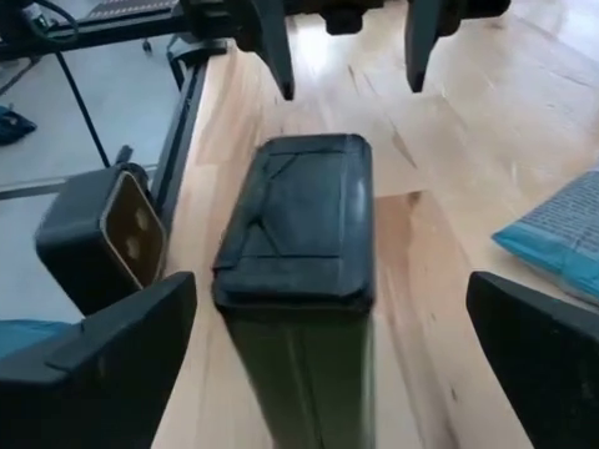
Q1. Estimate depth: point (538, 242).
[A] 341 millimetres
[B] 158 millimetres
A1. [B] 158 millimetres

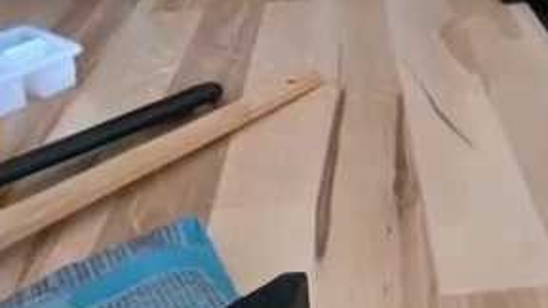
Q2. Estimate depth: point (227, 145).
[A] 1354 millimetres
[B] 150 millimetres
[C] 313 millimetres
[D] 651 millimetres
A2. [C] 313 millimetres

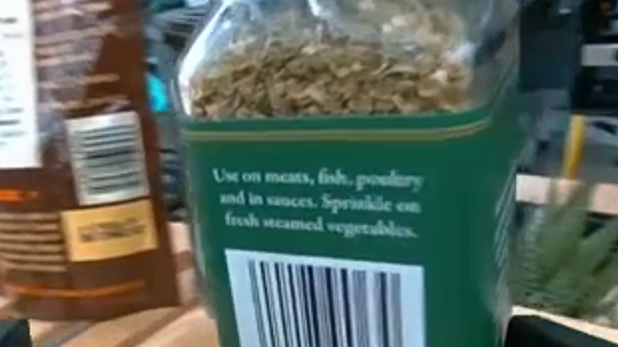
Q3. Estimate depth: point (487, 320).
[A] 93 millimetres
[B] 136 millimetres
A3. [A] 93 millimetres

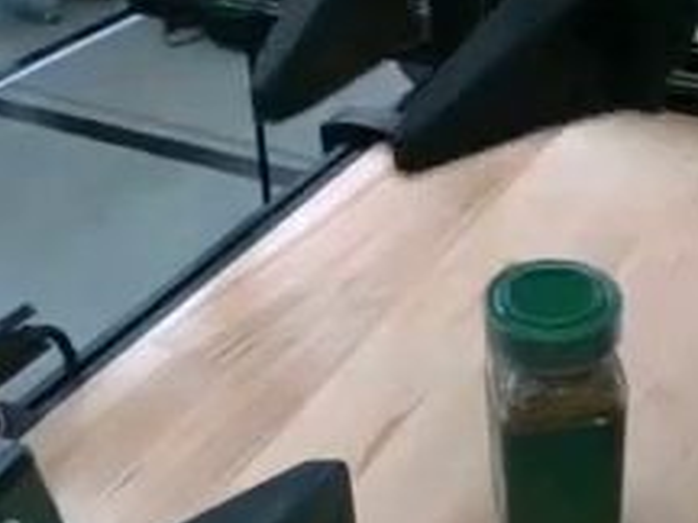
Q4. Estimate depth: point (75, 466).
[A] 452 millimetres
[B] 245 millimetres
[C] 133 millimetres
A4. [A] 452 millimetres

